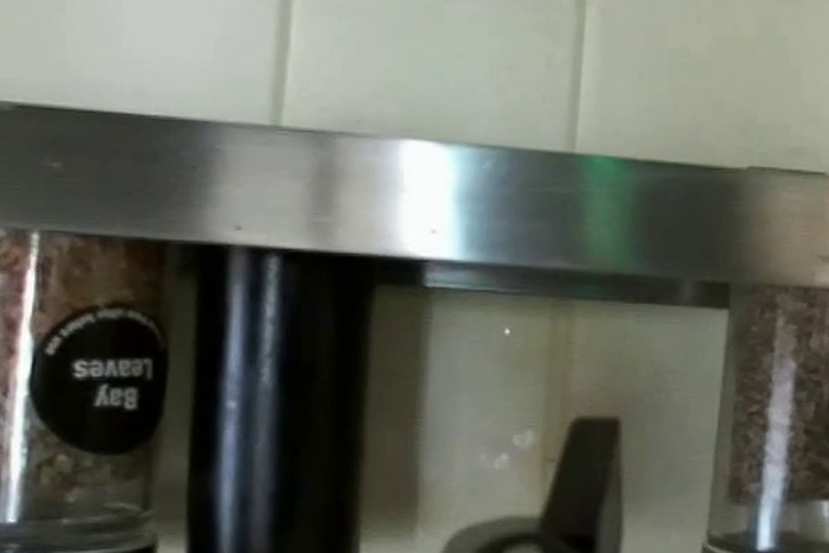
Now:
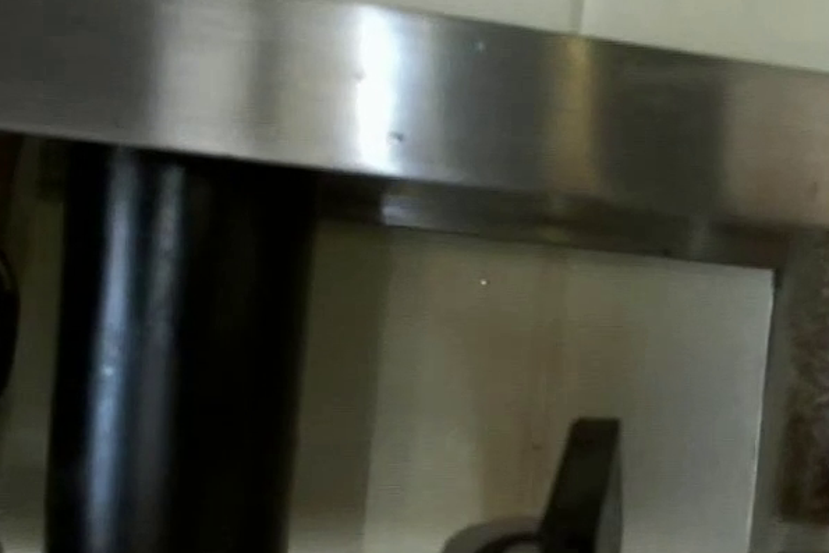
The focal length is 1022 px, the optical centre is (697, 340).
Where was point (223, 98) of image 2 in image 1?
[307, 209]
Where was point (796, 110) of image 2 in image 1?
[719, 197]
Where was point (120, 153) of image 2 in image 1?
[235, 249]
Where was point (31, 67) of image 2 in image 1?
[182, 195]
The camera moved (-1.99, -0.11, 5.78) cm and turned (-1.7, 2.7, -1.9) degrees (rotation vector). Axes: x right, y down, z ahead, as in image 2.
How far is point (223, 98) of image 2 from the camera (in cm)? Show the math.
In image 1: (307, 209)
Lens distortion: small
With the camera's turn undone = (307, 209) rotated by (1.7, -2.7, 1.9) degrees = (254, 161)
Shift in y = 161 - 98 = 63 px
Pixels from centre = 161 - 340 = -179 px
Depth = (focal length * move down - pixels from centre * move ahead) / shift = (1022 * (-0.11) - (-179) * 5.78) / 63 = (-112.42 - (-1034.62)) / 63 = 922.2 / 63 = 14.6 cm
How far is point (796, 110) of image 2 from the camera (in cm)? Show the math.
In image 1: (719, 197)
Lens distortion: small
With the camera's turn undone = (719, 197) rotated by (1.7, -2.7, 1.9) degrees = (676, 166)
Shift in x = 676 - 796 = -120 px
Pixels from centre = 676 - 697 = -21 px
Depth = (focal length * move right - pixels from centre * move ahead) / shift = (1022 * (-1.99) - (-21) * 5.78) / (-120) = (-2033.78 - (-121.38)) / (-120) = -1912.4 / (-120) = 15.9 cm
